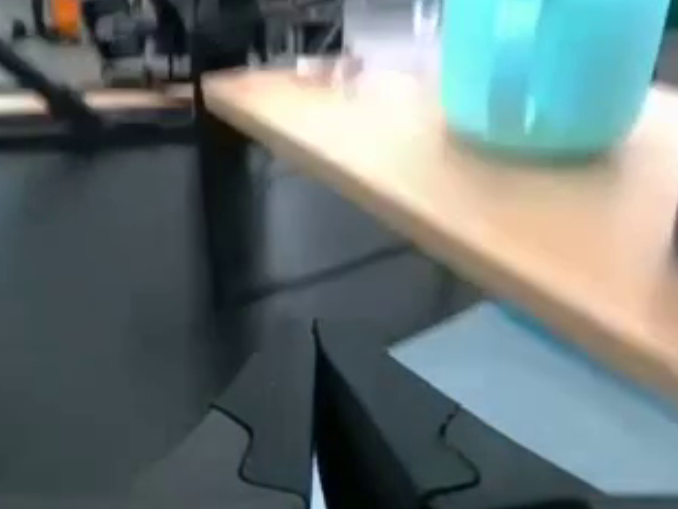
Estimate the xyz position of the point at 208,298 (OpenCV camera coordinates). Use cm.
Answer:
(-9.0, 3.0, 47.7)

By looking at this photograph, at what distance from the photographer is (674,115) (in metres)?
0.345

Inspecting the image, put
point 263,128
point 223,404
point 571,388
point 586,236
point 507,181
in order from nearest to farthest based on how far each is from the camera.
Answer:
point 223,404 < point 586,236 < point 507,181 < point 263,128 < point 571,388

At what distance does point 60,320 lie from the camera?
0.446 m

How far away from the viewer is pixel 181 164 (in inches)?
26.45

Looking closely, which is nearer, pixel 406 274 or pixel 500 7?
pixel 500 7

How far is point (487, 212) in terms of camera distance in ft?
0.849

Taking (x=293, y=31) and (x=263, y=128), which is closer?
(x=263, y=128)

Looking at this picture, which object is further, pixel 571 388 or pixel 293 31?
pixel 293 31

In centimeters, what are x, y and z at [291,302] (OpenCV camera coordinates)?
(-3.3, 3.2, 47.6)

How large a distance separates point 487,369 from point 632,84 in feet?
0.614

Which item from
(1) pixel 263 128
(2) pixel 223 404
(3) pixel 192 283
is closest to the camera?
(2) pixel 223 404

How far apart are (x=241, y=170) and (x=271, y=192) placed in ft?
0.189

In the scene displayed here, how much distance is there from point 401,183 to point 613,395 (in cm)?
20.3

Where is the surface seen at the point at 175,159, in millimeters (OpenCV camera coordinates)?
(-161, -92, 676)

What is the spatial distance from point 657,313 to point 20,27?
3.711 meters

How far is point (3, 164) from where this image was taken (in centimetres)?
66.2

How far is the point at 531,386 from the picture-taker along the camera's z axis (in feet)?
1.339

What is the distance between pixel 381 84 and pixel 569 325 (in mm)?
212

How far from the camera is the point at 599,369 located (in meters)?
0.422

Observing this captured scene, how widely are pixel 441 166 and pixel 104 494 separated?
216 mm

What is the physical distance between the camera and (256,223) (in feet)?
1.871

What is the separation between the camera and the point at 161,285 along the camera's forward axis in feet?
1.600
